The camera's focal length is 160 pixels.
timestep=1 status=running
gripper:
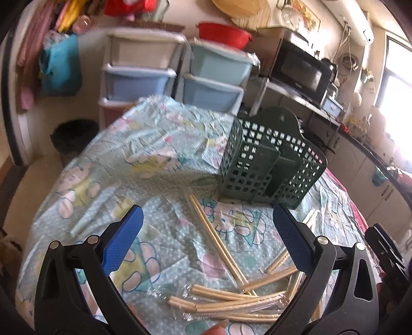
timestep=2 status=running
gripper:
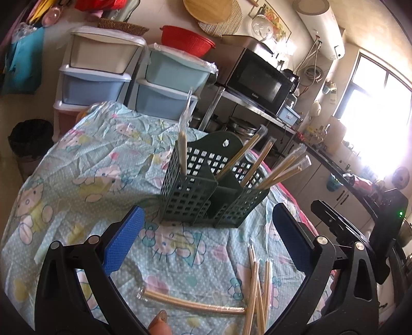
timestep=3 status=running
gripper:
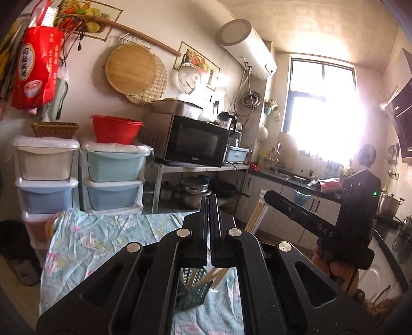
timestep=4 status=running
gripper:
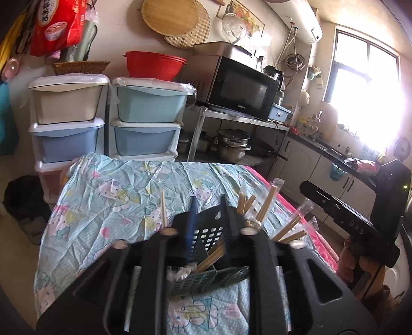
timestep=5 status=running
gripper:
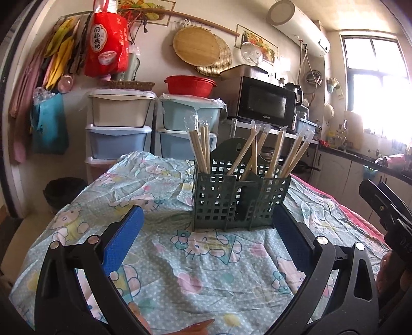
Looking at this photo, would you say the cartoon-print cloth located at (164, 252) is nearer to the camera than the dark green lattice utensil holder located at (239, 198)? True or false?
true
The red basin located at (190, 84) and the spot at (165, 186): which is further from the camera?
the red basin located at (190, 84)
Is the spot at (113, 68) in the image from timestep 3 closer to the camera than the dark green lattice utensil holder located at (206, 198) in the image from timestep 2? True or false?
false
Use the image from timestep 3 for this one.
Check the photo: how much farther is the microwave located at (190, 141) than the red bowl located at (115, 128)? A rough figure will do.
around 270 millimeters
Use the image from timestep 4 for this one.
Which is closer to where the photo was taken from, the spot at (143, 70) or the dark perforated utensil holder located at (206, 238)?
the dark perforated utensil holder located at (206, 238)
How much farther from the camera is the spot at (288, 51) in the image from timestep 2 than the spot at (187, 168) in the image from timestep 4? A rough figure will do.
578 millimeters
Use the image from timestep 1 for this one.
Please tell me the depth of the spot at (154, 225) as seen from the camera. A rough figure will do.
around 182 millimeters
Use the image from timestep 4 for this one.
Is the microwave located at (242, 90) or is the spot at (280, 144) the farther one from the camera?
the spot at (280, 144)
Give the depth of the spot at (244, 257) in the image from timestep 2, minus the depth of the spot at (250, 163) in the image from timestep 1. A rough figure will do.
36 millimeters
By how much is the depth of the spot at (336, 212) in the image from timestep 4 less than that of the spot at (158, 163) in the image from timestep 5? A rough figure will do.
470 millimeters
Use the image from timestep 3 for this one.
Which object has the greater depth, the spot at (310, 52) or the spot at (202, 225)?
the spot at (310, 52)
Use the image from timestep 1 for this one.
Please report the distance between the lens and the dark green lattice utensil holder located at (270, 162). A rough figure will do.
around 216 millimeters
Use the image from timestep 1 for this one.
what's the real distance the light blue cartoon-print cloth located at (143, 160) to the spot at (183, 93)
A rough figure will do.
around 537 millimeters
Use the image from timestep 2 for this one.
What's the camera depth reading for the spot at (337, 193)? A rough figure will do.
around 1117 millimeters
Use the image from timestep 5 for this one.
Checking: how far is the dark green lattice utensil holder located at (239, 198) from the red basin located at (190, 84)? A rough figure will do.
around 675 millimeters
